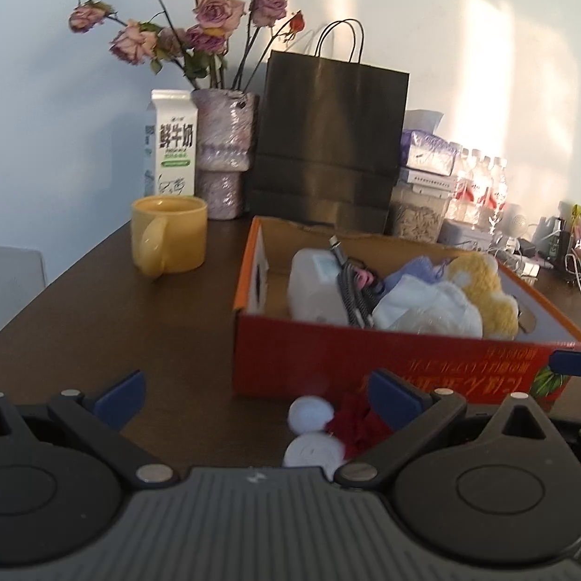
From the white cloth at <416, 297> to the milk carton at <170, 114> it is 458 mm.
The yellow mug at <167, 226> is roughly 92 mm across.
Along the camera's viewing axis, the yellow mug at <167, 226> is 382 mm out.
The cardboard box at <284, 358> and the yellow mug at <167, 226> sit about 231 mm from each other.
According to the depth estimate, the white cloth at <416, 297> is 292 mm from the camera.
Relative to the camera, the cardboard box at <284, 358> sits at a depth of 220 mm.
